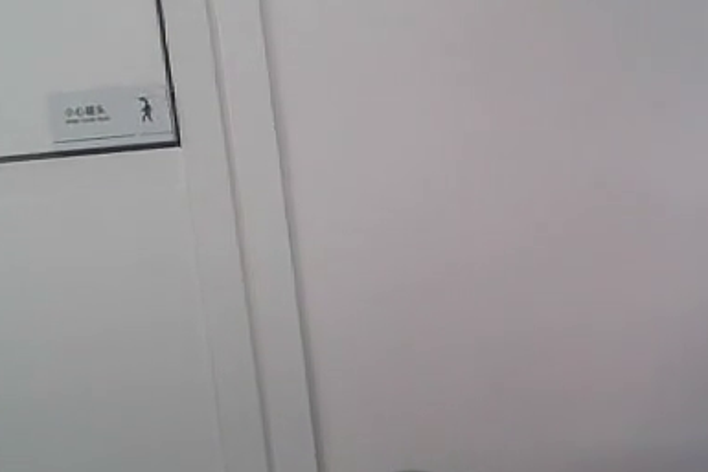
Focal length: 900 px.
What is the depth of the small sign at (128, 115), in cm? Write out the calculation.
True size ≈ 14.5 cm
Endpoints: (51, 122), (172, 112)
Size in the image = √((172 − 51)² + (122 − 112)²) = 121 px
Distance from the camera = focal length × true size / size in the image = 900 × 14.5 / 121 = 107.9 cm
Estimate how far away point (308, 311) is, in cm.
107.6
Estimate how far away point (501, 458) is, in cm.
107.3
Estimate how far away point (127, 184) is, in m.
1.08
